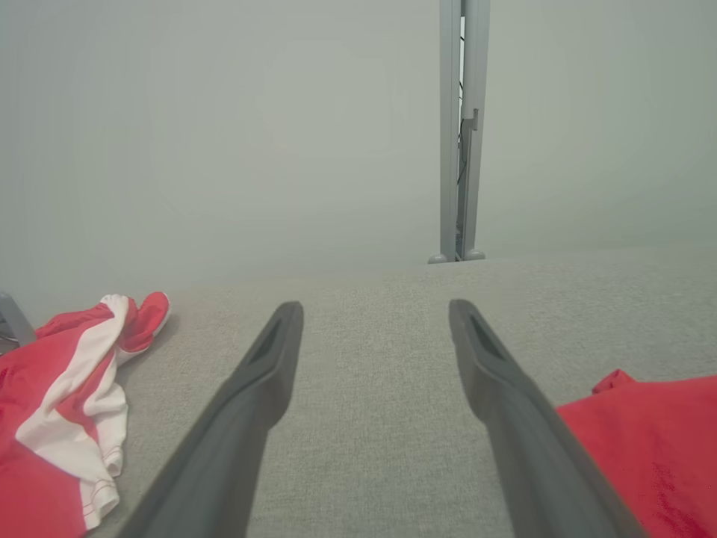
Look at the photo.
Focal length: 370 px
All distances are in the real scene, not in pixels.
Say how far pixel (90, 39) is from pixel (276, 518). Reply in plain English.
approx 72.7 cm
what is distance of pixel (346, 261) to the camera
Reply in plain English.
Maybe 74.8 cm.
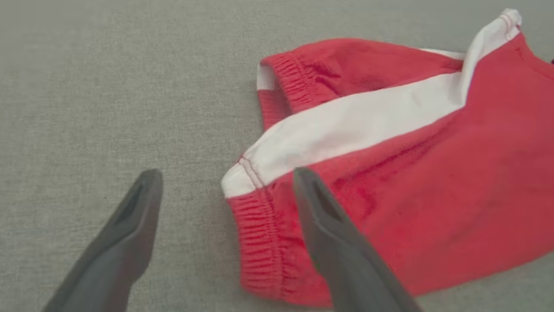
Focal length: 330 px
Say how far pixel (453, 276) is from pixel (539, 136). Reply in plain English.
approx 11.3 cm
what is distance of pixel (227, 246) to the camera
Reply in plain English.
Maybe 16.5 cm.
